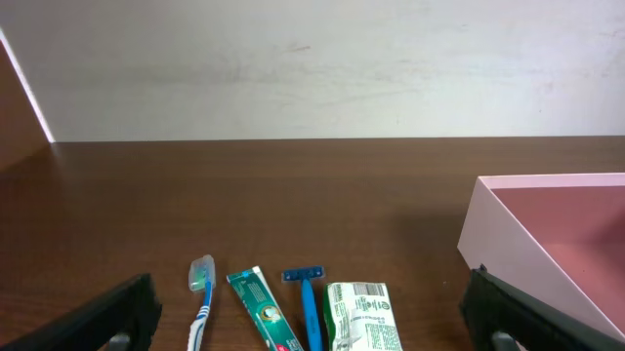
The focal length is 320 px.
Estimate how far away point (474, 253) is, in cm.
31.7
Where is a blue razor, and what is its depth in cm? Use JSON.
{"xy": [303, 274], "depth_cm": 30.9}
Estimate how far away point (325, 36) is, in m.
0.53
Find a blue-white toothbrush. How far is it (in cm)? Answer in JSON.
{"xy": [202, 266], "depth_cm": 31.5}
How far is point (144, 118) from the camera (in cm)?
60.5
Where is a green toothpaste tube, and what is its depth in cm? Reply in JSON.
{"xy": [248, 282], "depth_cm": 30.3}
